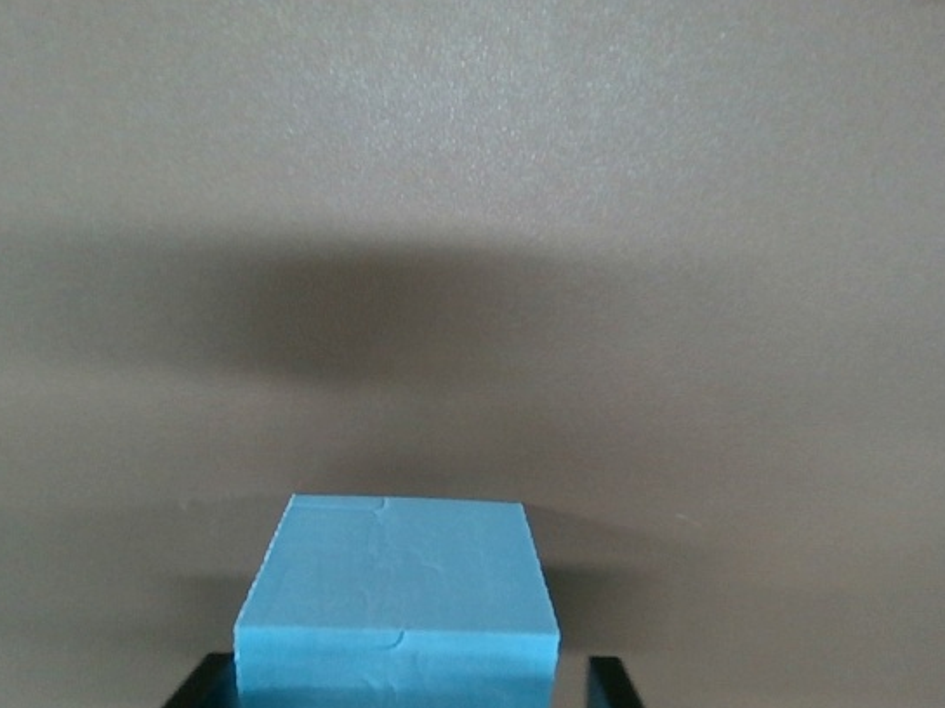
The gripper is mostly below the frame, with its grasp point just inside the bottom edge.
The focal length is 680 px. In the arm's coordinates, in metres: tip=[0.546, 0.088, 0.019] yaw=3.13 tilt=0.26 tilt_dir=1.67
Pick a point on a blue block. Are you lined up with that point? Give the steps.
Blue block: at (395, 693)
Where the gripper would land: (414, 676)
Error right in the picture: about -0.002 m
Error up in the picture: about 0.023 m (measured in the arm's xy plane; from this camera angle, the point appears below the landing spot)
Picture right, in the arm's axes = (cos(yaw), sin(yaw)) = (cos(3.13), sin(3.13)) = (-1.000, 0.012)
Picture up, in the arm's axes = (-sin(yaw), cos(yaw)) = (-0.012, -1.000)
Move = error right * picture right + error up * picture up = -0.002 * (-1.000, 0.012) + 0.023 * (-0.012, -1.000) = (0.002, -0.023) m
New position = tip + move = (0.546, 0.088) + (0.002, -0.023) = (0.548, 0.065) m
Length of the move = sqrt(0.002^2 + (-0.023)^2) = 0.023 m
Lined up (within 0.02 m)? 0.023 >= 0.02, so no
